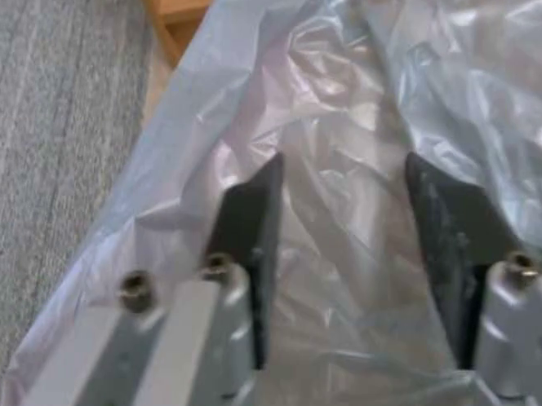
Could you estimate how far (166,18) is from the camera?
464 millimetres

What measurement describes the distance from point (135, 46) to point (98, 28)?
0.067 metres

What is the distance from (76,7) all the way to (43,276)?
0.309m

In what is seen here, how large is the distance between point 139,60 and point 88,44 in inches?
3.32

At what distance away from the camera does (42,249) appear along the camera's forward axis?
1.526 feet

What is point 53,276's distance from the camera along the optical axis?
17.69 inches

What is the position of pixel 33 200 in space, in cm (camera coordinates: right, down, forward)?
(-27.4, -0.3, 49.1)

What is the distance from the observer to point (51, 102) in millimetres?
539

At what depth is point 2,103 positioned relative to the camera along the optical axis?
552 mm

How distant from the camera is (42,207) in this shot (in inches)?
19.10

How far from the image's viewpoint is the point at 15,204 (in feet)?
1.615

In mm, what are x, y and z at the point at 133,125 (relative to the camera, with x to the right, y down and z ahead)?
(-168, -72, 506)

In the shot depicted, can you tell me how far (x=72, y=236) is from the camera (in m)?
0.465

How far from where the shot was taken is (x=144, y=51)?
0.544 m

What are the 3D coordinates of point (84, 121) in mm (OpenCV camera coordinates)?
(-232, -77, 520)
